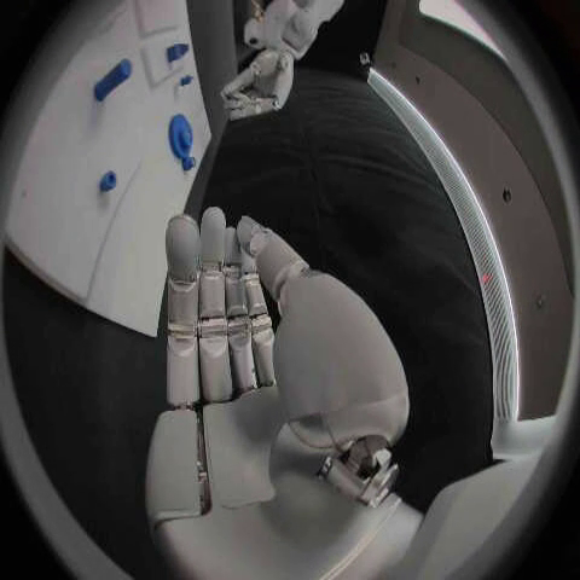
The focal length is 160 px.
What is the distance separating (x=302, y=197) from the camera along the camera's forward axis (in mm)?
777

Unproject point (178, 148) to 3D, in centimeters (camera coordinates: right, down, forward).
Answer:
(-16.7, -17.6, 18.4)

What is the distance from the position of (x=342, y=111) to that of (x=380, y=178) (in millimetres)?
797

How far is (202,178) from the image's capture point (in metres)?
0.305

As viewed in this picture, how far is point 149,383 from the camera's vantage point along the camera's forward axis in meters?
0.155

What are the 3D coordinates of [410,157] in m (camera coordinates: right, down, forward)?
(1.148, -0.965, 1.040)

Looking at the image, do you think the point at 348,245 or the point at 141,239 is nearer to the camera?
the point at 141,239

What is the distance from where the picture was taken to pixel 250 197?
750 millimetres

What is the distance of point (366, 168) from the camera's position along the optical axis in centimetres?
90.6

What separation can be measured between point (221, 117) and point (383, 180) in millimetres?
1021

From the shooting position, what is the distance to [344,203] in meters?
0.794

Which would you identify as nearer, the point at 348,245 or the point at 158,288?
the point at 158,288

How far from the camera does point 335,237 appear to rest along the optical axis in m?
0.728

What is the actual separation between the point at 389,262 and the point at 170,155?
2.886 feet

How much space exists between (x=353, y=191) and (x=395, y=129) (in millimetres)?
1261

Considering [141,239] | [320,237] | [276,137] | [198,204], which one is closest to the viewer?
[141,239]

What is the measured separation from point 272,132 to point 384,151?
91.0 centimetres

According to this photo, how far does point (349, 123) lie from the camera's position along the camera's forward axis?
107.5 centimetres

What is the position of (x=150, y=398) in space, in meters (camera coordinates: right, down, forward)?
(-0.178, 0.116, 0.151)

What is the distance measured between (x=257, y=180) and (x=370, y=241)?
63.5 cm

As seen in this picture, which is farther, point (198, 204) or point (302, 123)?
point (302, 123)

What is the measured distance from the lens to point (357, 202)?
2.642 feet

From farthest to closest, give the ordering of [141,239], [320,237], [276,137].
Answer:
[276,137] → [320,237] → [141,239]
